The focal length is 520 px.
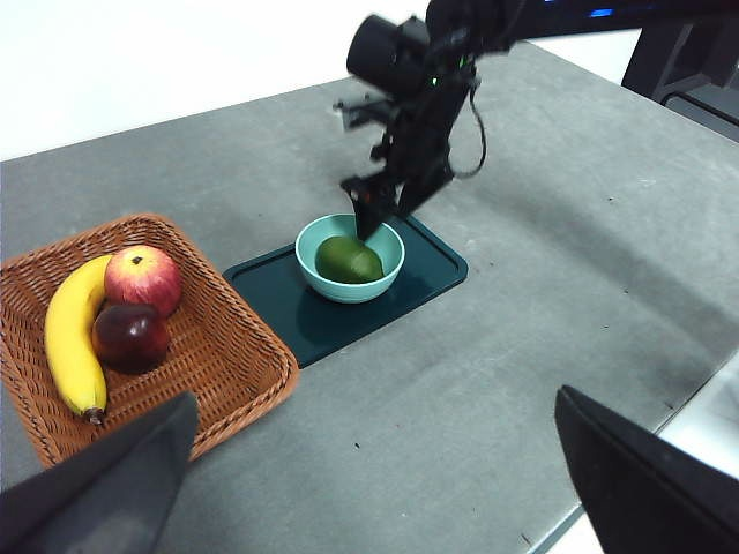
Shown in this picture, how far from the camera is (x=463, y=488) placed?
455mm

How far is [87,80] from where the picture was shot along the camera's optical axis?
2.384ft

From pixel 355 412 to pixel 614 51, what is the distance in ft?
4.714

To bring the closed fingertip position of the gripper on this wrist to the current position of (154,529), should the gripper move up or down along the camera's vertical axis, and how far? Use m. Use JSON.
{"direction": "down", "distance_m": 0.020}

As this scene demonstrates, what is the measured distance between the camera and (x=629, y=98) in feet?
3.352

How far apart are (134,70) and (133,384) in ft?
1.623

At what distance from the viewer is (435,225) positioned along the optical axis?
0.704 m

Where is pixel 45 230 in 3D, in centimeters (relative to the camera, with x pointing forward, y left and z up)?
(63.9, 40.3, 5.7)

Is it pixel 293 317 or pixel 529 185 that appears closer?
pixel 293 317

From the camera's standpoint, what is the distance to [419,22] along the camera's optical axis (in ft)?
1.491

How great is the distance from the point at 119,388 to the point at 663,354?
1.829 ft

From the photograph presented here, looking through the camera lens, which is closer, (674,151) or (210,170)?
(210,170)

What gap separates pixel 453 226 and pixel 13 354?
0.503 m

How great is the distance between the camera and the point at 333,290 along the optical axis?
55.8cm

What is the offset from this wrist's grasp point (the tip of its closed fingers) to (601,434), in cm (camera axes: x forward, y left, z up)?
(-2.4, -4.1, 0.0)

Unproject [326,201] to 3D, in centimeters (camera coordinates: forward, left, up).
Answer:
(72.3, 7.2, 10.5)

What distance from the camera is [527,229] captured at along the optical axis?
0.715 meters

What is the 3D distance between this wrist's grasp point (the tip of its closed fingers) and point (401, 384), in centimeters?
40.8

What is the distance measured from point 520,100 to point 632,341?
561 millimetres

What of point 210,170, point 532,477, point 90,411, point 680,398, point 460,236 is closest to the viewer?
point 90,411

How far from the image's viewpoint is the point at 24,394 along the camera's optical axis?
1.361ft

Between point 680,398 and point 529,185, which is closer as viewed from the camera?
point 680,398

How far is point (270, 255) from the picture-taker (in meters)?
0.633

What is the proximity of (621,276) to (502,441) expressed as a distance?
0.300 m

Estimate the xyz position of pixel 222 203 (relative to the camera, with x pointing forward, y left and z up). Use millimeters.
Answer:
(701, 208, 99)

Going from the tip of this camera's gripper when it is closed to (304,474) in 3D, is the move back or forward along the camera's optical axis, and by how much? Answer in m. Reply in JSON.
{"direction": "forward", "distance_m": 0.329}

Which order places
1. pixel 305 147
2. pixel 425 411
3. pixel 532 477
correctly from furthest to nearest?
1. pixel 305 147
2. pixel 425 411
3. pixel 532 477
